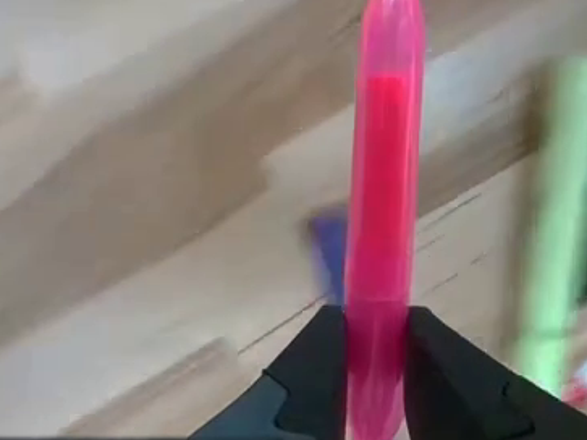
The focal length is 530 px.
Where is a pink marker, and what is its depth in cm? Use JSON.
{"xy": [384, 159], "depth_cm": 8.7}
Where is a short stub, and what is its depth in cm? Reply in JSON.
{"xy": [371, 424], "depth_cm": 9.9}
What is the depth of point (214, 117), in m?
0.16
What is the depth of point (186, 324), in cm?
17.0
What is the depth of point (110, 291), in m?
0.16
